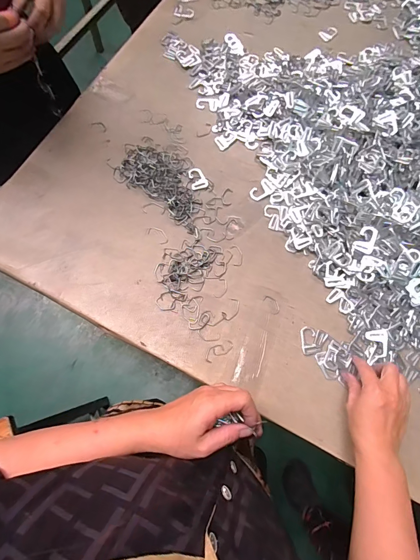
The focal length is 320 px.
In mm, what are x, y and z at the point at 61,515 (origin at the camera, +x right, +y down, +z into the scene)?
(-103, 164, 222)

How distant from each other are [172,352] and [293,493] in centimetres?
96.4

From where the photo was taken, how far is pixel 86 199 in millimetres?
562

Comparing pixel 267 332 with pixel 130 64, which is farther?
pixel 130 64

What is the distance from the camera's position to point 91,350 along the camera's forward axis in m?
1.284

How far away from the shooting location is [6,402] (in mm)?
1241

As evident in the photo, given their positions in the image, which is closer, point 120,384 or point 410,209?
point 410,209

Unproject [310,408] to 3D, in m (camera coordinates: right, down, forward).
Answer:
(0.150, 0.192, 0.475)

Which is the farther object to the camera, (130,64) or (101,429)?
(130,64)

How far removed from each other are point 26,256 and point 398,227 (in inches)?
23.70

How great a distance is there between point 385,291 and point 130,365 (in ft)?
3.309

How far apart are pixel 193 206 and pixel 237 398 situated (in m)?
0.339

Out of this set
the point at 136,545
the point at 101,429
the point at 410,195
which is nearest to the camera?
the point at 136,545

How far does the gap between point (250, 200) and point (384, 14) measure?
23.63 inches

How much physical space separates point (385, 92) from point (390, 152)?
14.1 centimetres

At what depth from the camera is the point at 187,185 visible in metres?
0.574

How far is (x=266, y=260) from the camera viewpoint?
53.9 centimetres

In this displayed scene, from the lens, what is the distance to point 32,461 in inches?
12.39

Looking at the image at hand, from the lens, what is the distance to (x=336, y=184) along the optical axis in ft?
1.809

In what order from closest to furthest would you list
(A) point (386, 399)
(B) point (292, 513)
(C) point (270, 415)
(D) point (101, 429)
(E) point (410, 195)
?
1. (D) point (101, 429)
2. (A) point (386, 399)
3. (C) point (270, 415)
4. (E) point (410, 195)
5. (B) point (292, 513)

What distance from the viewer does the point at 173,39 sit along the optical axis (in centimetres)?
69.1

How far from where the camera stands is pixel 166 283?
51.6 cm

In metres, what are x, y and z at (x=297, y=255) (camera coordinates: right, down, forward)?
(0.150, -0.041, 0.544)
